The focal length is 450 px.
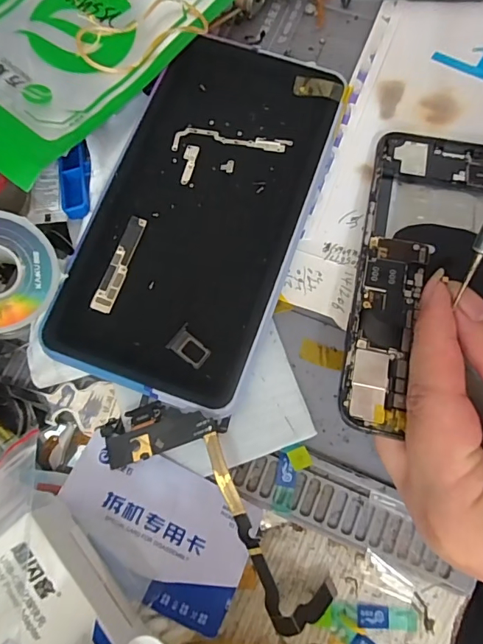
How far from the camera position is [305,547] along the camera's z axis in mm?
203

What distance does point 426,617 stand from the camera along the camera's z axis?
0.636 ft

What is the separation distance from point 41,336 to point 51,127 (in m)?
0.100

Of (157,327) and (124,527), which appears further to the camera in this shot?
(157,327)

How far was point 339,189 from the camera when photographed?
9.27 inches

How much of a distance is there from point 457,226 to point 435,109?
75mm

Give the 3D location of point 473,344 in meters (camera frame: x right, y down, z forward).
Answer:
(0.087, 0.008, 0.167)

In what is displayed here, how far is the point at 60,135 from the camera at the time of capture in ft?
0.701

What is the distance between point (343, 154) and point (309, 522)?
18.6 centimetres

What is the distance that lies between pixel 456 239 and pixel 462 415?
99 mm

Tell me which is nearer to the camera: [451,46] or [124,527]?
[124,527]

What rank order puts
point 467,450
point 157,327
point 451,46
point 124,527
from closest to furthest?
1. point 467,450
2. point 124,527
3. point 157,327
4. point 451,46

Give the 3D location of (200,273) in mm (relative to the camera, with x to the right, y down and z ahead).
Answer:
(-20, -24, 220)

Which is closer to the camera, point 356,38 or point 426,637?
point 426,637

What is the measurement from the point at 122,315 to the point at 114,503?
3.32 inches

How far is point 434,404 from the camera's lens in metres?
0.155

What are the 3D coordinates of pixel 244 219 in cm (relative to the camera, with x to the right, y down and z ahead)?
(0.1, -5.2, 22.5)

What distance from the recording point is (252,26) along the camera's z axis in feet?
0.892

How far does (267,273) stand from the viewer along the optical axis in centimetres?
21.8

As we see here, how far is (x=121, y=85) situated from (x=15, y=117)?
0.055 meters

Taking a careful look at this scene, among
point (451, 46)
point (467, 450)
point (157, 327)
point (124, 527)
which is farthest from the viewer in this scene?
point (451, 46)

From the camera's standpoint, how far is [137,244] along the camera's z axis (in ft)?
0.730

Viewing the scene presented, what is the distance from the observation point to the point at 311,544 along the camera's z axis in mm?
203
